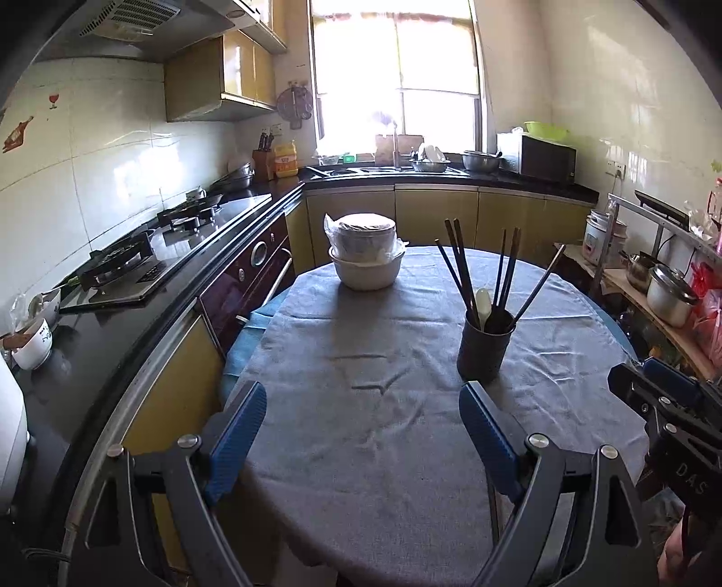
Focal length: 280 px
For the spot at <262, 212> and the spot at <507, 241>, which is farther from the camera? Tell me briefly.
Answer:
the spot at <507, 241>
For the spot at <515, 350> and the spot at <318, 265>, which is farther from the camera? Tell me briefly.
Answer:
the spot at <318, 265>
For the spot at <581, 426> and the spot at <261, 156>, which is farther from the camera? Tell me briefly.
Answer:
the spot at <261, 156>
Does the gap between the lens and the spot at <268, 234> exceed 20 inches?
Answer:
yes
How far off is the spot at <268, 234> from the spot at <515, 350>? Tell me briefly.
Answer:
The distance is about 28.2 inches.
